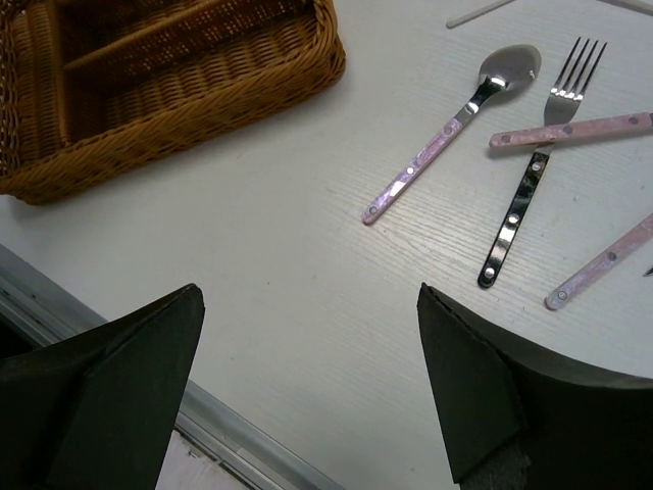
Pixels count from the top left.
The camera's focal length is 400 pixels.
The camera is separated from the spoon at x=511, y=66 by 33.9 cm.
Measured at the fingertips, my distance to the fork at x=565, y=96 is 30.7 cm.
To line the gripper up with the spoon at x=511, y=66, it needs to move 16.3 cm to the right.
